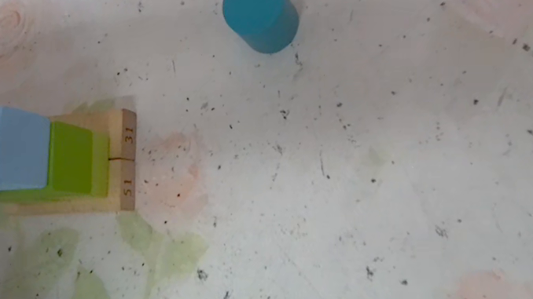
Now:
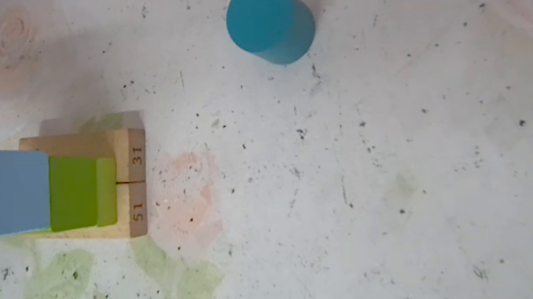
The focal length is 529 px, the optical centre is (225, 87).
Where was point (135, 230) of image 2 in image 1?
[124, 204]
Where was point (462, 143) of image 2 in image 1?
[426, 120]
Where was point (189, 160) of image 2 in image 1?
[178, 140]
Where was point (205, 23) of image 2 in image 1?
[198, 16]
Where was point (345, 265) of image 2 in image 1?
[322, 231]
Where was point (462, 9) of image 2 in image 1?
[426, 7]
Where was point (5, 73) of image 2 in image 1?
out of view
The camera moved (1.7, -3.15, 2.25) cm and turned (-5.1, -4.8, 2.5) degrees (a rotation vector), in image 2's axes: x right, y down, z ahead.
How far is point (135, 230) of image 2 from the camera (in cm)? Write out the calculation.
Same point in image 1: (124, 204)
Lens distortion: small, but non-square pixels can throw off triangulation
Estimated depth ≈ 25.8 cm
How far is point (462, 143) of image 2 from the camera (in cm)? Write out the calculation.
Same point in image 1: (426, 120)
Lens distortion: small
With the camera's turn undone = (426, 120) rotated by (5.1, 4.8, -2.5) degrees = (479, 63)
Disparity in y = 63 - 143 = -80 px
Pixels from centre = 63 - 87 = -24 px
Depth = (focal length * move down - pixels from centre * move ahead) / disparity = (529 * (-3.15) - (-24) * 2.25) / (-80) = (-1666.35 - (-54)) / (-80) = -1612.35 / (-80) = 20.2 cm
